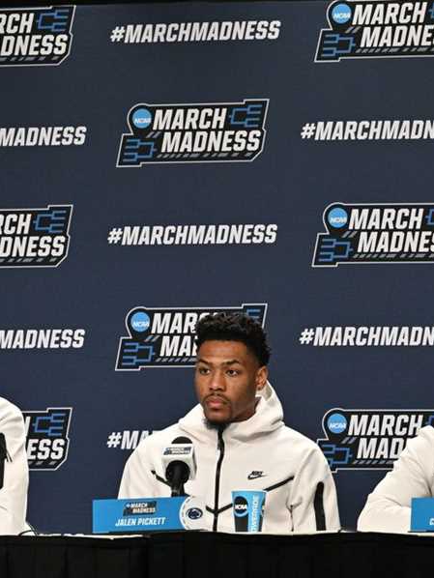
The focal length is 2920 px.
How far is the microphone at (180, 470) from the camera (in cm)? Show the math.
Edge pixels: (177, 436), (181, 496)
True span across the line of sight ≈ 15.3 cm
Apparent span = sqrt((181 - 177)^2 + (496 - 436)^2) = 60 px
Depth = focal length * true span / apparent span = 2920 * 15.3 / 60 = 744.6 cm
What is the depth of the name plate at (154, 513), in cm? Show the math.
Edge pixels: (92, 516), (204, 512)
True span across the line of sight ≈ 26.7 cm
Apparent span = sqrt((204 - 92)^2 + (516 - 512)^2) = 112 px
Depth = focal length * true span / apparent span = 2920 * 26.7 / 112 = 696.1 cm
